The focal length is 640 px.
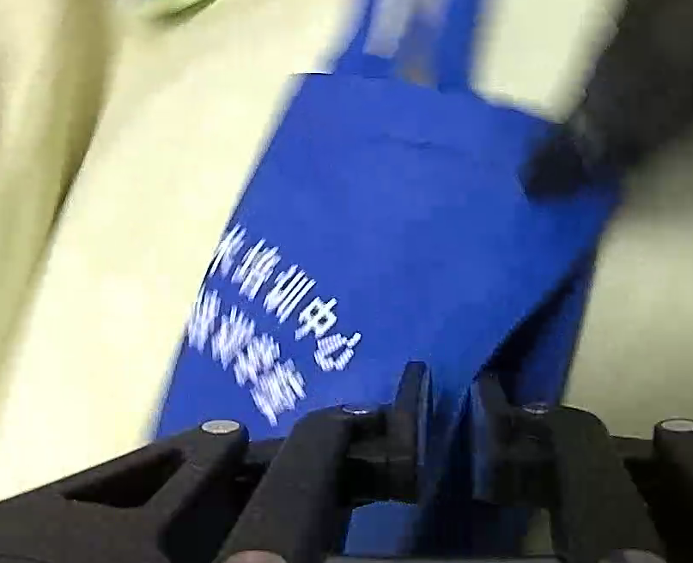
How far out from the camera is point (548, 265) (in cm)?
18.8

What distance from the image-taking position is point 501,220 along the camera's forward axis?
0.202 meters

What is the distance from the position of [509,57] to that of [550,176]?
0.099m

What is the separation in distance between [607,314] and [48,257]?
50.9cm

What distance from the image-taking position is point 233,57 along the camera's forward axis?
0.458 m

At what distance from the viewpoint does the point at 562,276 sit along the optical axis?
0.186 m

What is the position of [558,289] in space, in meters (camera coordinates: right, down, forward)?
(0.064, 0.003, 0.187)

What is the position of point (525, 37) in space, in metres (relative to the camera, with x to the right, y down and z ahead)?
(0.078, -0.109, 0.262)

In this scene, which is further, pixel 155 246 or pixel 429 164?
pixel 155 246

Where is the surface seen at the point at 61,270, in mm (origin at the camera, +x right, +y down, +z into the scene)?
(-242, -5, 502)

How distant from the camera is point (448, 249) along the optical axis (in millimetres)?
206

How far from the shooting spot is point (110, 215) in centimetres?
47.4

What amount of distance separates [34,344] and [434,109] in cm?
39.7

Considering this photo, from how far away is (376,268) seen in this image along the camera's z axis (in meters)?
0.217

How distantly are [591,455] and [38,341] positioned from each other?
48.2 cm

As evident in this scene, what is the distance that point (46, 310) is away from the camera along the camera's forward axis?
1.604 ft

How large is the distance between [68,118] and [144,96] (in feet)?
0.301

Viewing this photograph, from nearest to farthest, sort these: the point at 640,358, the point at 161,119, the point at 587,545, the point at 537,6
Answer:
the point at 587,545, the point at 640,358, the point at 537,6, the point at 161,119

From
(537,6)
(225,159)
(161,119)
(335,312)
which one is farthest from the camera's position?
(161,119)

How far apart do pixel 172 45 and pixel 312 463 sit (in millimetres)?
596

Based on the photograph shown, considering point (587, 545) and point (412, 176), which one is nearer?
point (587, 545)

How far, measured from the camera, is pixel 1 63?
0.508 metres

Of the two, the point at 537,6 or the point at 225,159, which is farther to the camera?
the point at 225,159
